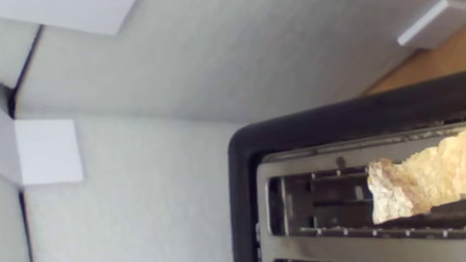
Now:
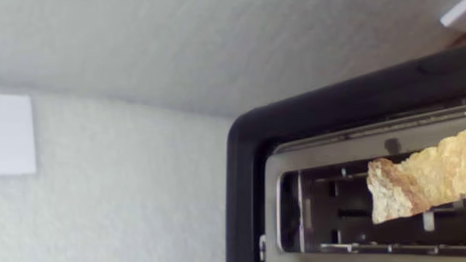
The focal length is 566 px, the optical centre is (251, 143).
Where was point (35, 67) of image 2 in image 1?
[76, 97]
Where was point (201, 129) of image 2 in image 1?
[207, 133]
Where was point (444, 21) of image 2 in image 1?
[400, 41]
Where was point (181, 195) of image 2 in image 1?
[195, 190]
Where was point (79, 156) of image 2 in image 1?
[114, 164]
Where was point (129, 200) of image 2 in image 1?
[155, 197]
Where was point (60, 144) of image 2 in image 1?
[99, 155]
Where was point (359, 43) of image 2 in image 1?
[332, 61]
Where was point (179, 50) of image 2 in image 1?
[187, 77]
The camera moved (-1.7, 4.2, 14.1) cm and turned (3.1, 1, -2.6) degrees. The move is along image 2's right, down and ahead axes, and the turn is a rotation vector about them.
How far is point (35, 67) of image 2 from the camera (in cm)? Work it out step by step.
Same point in image 1: (76, 97)
Lens distortion: small
Corrected for the turn = (76, 97) rotated by (-3.1, -1, 2.6) degrees = (67, 119)
Shift in y = 119 - 67 = 52 px
Pixels from centre = 119 - 143 = -24 px
Depth = (focal length * move down - pixels from centre * move ahead) / shift = (566 * 4.2 - (-24) * 14.1) / 52 = (2377.2 - (-338.4)) / 52 = 2715.6 / 52 = 52.2 cm
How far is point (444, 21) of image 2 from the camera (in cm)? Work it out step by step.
Same point in image 1: (400, 41)
Lens distortion: small
Corrected for the turn = (400, 41) rotated by (-3.1, -1, 2.6) degrees = (392, 79)
Shift in y = 79 - 21 = 58 px
Pixels from centre = 79 - 143 = -64 px
Depth = (focal length * move down - pixels from centre * move ahead) / shift = (566 * 4.2 - (-64) * 14.1) / 58 = (2377.2 - (-902.4)) / 58 = 3279.6 / 58 = 56.5 cm
